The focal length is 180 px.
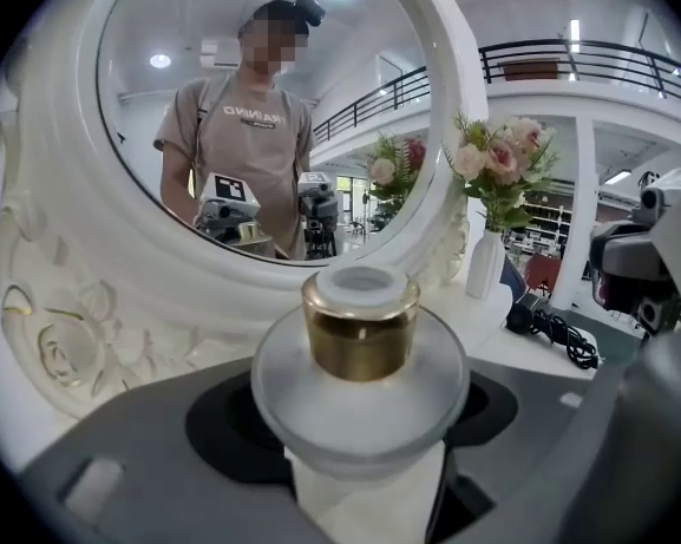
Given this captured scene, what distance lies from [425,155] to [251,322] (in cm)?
35.3

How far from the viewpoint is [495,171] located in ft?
0.495

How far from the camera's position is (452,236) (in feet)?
0.929

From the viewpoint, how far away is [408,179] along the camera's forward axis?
278 millimetres

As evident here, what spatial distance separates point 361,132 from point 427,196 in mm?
4324

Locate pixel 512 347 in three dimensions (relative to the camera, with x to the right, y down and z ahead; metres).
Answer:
(0.349, 0.158, 0.253)

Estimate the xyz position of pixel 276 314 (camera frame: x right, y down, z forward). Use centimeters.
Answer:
(-4.8, 3.2, 12.9)

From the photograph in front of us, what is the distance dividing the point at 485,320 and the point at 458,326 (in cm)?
6.0

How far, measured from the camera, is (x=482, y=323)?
0.223 meters

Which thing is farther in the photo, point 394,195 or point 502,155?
point 394,195

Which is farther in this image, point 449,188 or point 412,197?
point 412,197

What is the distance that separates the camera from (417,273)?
0.784 ft

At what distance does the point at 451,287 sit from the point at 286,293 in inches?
13.36

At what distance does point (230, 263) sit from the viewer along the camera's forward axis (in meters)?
0.110

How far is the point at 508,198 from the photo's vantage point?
0.177 m

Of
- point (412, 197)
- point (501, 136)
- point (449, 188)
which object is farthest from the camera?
point (412, 197)

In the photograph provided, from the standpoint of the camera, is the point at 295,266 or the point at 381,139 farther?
the point at 381,139

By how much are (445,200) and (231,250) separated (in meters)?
0.272

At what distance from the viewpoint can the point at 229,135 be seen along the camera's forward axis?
335 millimetres

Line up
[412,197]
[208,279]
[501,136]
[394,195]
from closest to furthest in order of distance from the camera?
[208,279] → [501,136] → [412,197] → [394,195]

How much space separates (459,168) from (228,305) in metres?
0.275

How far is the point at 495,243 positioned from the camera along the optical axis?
24.4 cm

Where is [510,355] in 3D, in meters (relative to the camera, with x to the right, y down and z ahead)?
(0.323, 0.165, 0.237)
